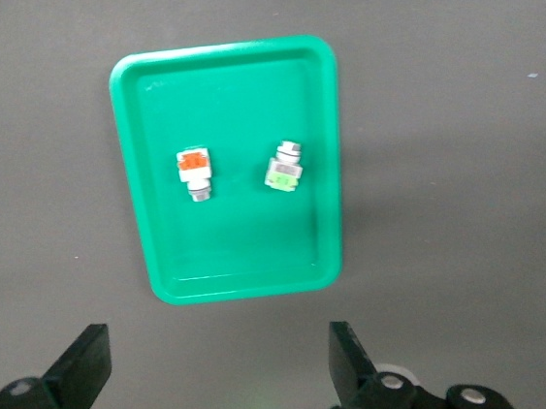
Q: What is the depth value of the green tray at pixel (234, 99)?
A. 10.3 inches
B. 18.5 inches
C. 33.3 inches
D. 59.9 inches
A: B
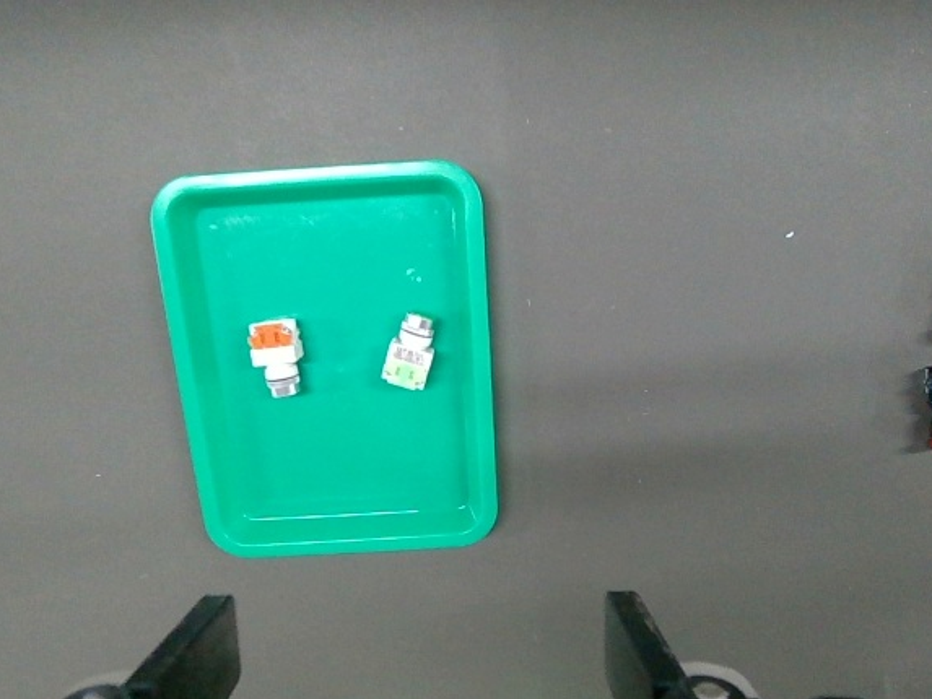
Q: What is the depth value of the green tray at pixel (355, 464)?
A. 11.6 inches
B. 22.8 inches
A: B
